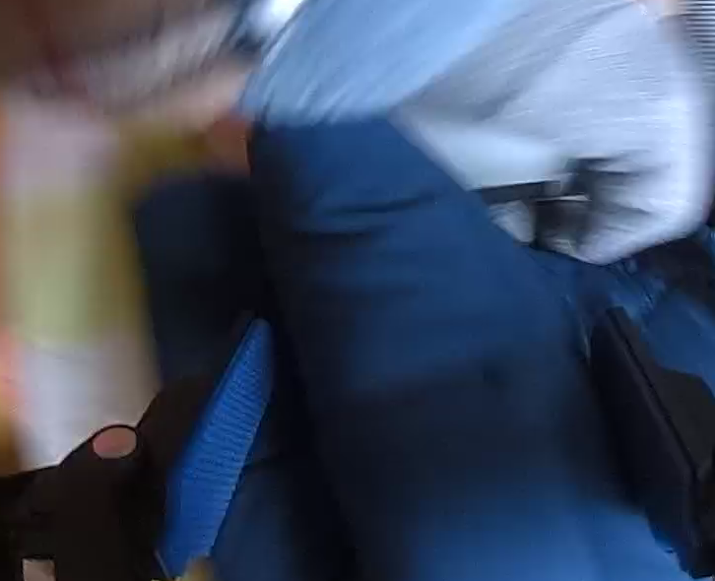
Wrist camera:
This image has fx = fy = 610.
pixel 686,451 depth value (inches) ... 3.0
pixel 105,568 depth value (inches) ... 2.5
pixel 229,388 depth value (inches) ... 4.0
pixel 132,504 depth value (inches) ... 3.0
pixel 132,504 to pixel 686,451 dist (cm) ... 7.7
